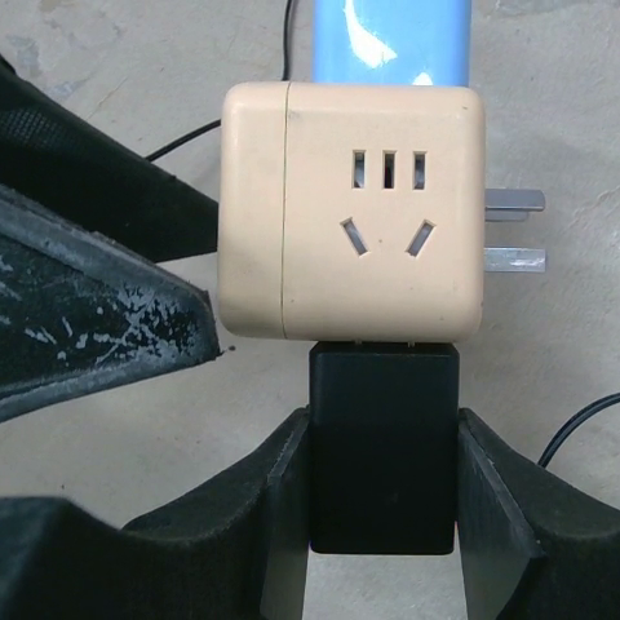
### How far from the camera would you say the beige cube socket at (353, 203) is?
Close to 4.6 in.

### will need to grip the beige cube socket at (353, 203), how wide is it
Looks like 2.2 in.

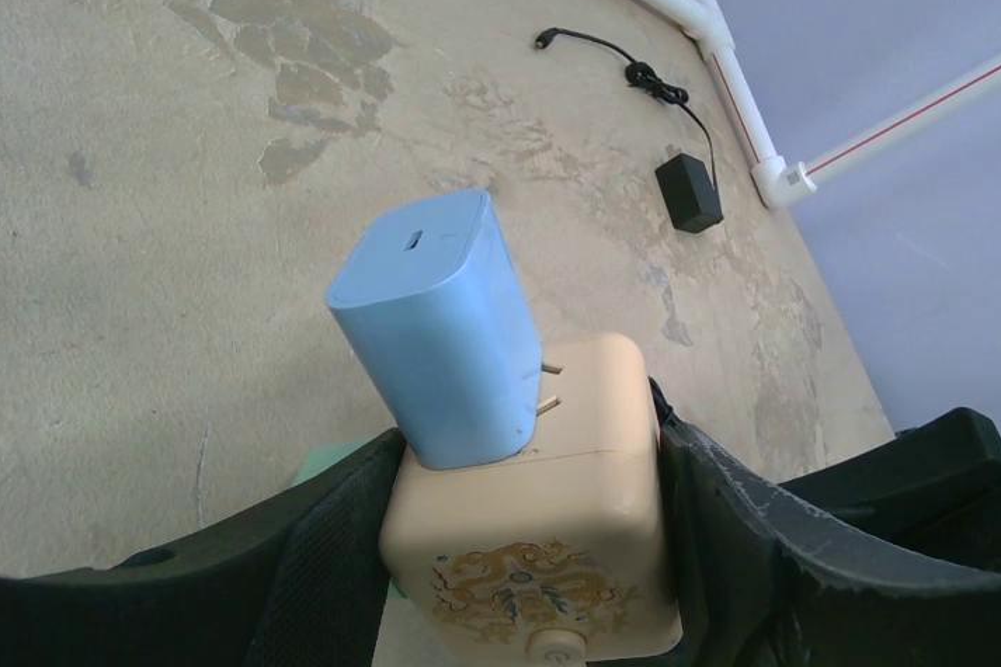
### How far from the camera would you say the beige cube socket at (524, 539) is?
Close to 4.2 in.

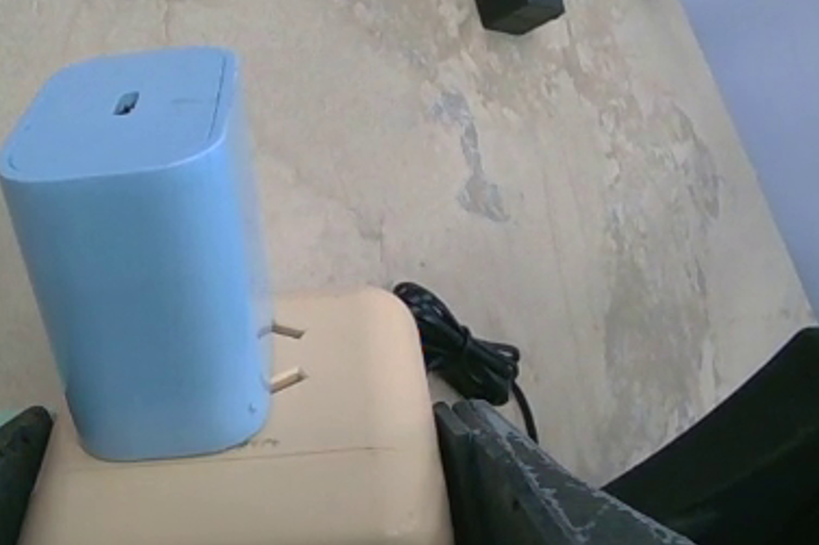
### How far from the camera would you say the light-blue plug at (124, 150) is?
Close to 4.2 in.

